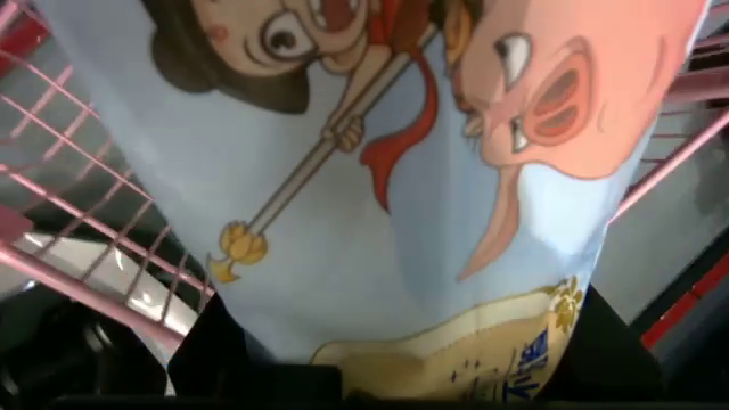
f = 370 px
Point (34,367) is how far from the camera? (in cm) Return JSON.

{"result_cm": 65.9}

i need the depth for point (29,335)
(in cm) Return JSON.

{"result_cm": 65.3}

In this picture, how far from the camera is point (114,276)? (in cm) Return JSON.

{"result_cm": 63.1}

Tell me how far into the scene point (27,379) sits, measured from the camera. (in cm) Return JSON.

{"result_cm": 65.3}

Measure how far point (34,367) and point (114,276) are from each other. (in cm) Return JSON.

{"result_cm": 22.7}

